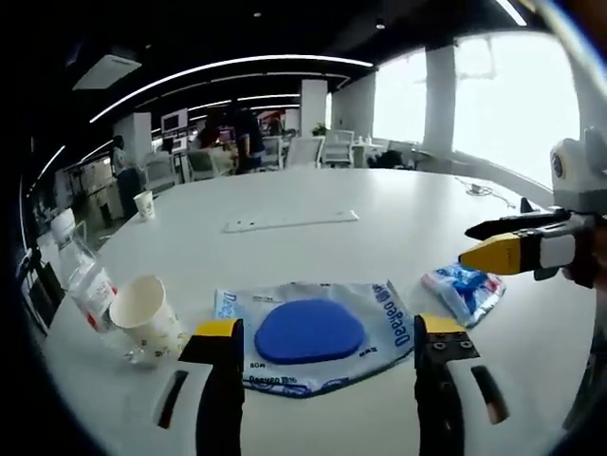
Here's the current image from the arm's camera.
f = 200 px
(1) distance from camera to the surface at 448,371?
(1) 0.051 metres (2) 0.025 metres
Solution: (1) 0.051 metres
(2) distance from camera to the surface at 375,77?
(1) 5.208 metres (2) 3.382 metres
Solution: (2) 3.382 metres
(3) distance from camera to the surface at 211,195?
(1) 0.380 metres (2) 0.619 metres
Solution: (2) 0.619 metres
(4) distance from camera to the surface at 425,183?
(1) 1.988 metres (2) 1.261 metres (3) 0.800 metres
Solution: (3) 0.800 metres
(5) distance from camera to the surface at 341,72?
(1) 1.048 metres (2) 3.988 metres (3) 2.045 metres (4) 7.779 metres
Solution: (2) 3.988 metres
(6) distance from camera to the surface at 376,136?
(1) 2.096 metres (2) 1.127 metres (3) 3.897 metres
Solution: (3) 3.897 metres
